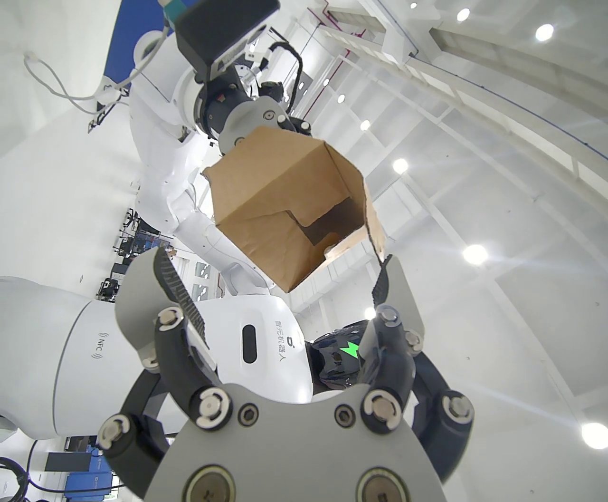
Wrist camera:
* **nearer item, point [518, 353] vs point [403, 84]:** point [518, 353]
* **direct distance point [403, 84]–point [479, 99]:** 2.51m
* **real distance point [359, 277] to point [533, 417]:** 3.40m
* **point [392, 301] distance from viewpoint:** 0.10m
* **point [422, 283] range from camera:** 4.10m
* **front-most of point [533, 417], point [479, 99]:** point [533, 417]
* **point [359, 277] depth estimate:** 5.04m
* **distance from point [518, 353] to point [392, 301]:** 4.36m
